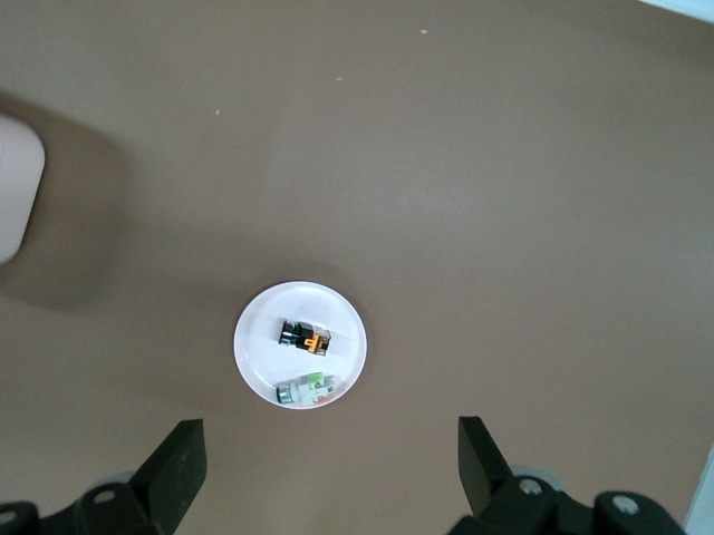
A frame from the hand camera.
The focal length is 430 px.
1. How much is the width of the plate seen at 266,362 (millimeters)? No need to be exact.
Looks like 184 millimeters.
